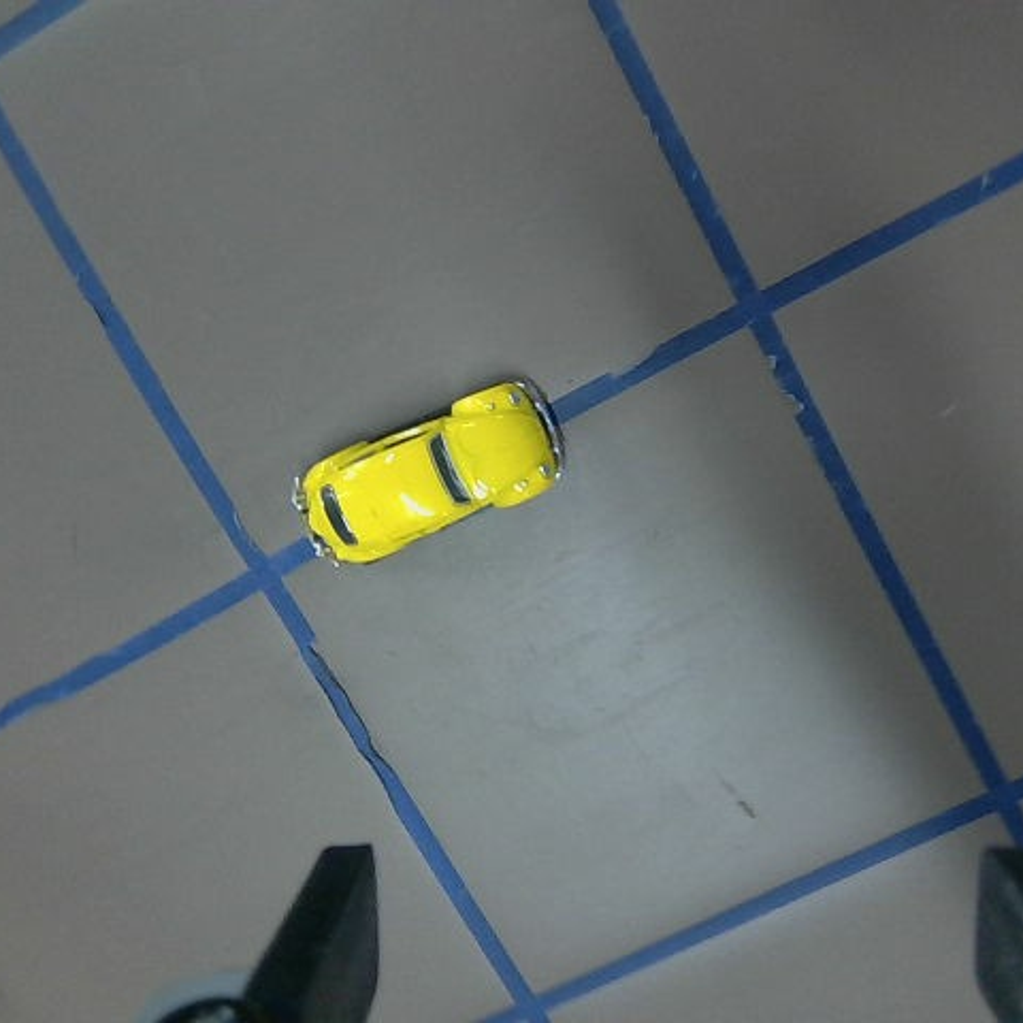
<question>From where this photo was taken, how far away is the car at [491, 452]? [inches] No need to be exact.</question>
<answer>Roughly 15 in.</answer>
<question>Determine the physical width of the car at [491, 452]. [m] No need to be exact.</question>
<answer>Roughly 0.04 m.</answer>
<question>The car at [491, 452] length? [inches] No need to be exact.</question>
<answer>Roughly 4 in.</answer>
